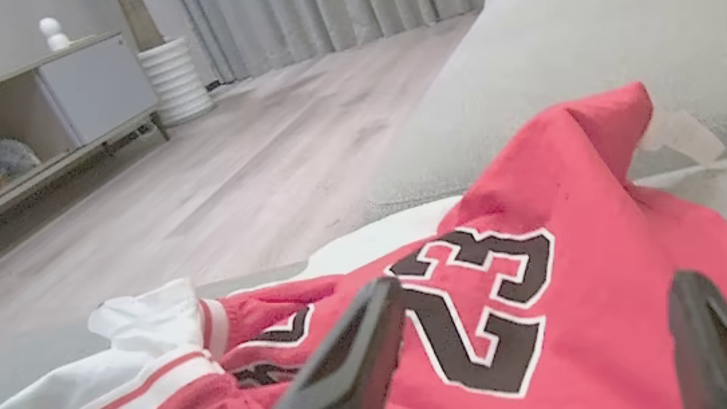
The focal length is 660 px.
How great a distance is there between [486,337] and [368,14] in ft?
12.159

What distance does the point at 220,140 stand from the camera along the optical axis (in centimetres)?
285.4

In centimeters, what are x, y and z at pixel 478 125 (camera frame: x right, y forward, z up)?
(11.1, 64.4, 7.8)

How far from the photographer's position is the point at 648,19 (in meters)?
0.718

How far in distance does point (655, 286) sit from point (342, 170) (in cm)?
169.1

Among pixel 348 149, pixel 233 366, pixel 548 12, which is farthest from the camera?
pixel 348 149

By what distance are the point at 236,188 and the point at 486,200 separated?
1875mm

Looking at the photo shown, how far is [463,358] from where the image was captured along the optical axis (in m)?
0.261

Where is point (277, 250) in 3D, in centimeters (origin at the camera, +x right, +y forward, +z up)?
(-18.4, 156.0, -10.3)

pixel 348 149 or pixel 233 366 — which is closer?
pixel 233 366

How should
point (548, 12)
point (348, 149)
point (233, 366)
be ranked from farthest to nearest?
point (348, 149)
point (548, 12)
point (233, 366)

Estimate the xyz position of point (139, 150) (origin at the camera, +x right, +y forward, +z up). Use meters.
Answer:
(-0.951, 3.224, 0.229)

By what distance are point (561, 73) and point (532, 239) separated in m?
0.420

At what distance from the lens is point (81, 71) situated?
285.2 centimetres

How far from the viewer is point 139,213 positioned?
228.5 centimetres

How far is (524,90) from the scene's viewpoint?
661 mm

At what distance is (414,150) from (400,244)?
0.303 meters

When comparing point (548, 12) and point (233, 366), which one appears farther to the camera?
point (548, 12)

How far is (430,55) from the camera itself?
291.0cm

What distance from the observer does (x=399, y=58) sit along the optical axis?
3.097m

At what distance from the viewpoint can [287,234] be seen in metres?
1.619

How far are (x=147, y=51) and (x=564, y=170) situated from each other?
10.820 feet
